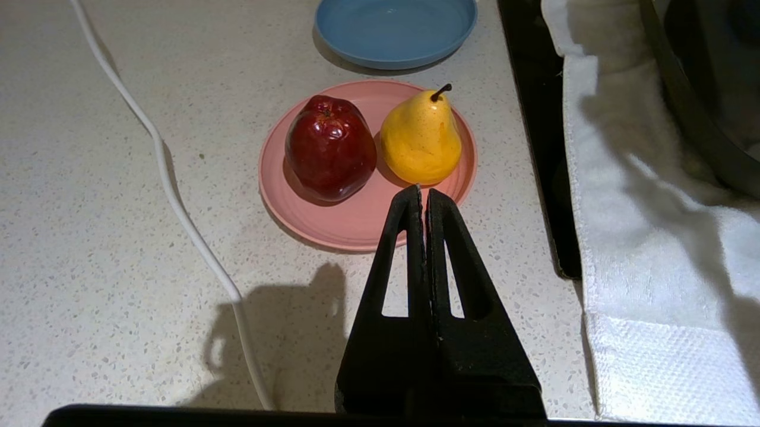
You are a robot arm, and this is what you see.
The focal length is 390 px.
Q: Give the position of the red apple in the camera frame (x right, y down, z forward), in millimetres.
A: (-37, -52, 281)
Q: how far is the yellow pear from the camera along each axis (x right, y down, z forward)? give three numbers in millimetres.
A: (32, -62, 295)
